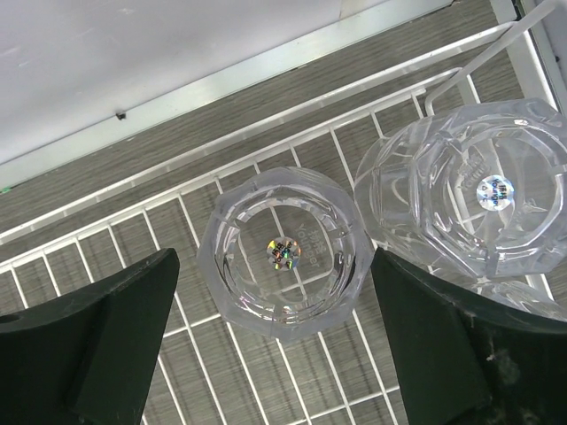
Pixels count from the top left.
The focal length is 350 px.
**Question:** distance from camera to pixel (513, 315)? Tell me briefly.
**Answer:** It's 8 cm away.

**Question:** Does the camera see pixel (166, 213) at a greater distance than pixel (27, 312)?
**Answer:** Yes

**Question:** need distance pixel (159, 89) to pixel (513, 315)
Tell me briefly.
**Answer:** It's about 28 cm.

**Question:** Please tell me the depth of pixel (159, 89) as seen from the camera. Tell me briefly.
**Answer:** It's roughly 28 cm from the lens.

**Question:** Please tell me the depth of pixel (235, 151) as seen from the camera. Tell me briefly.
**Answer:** About 27 cm from the camera.

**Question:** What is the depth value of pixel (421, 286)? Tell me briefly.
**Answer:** Its depth is about 10 cm.

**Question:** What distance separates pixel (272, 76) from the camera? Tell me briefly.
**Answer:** Pixel (272, 76) sits about 28 cm away.

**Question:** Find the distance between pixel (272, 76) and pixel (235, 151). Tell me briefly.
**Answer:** Close to 7 cm.

